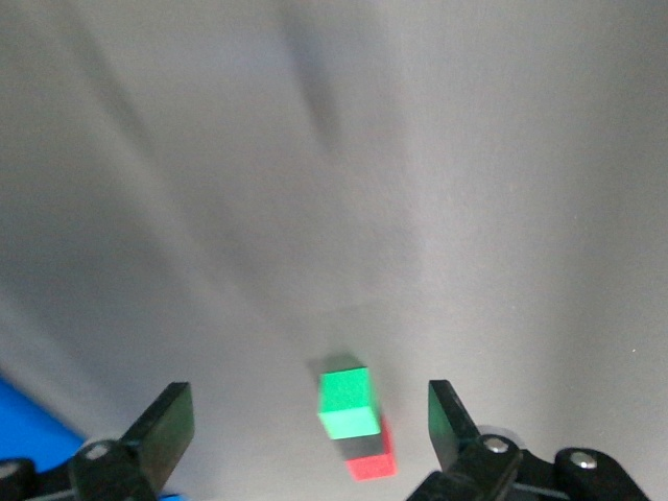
Q: Is the green cube seen at (347, 408) in excess of 7in from the lens?
A. Yes
B. No
A: A
Q: I'd like the distance from the camera to the red cube seen at (371, 463).
A. 13.8in
B. 7.4in
A: A
Q: How far into the scene is the spot at pixel (542, 245), counting from the camera?
A. 9.2in
B. 4.5in
A: A
Q: Is the separation between the spot at pixel (449, 168) and the camera under 4.1in?
A. No
B. Yes
A: A
Q: Estimate the camera's range to the spot at pixel (161, 67).
A. 7.0in
B. 3.5in
C. 1.7in
D. 0.8in
A: A
Q: I'd like the distance from the camera to the spot at pixel (625, 206).
A. 13.6in
B. 3.4in
C. 5.4in
D. 8.6in
A: D
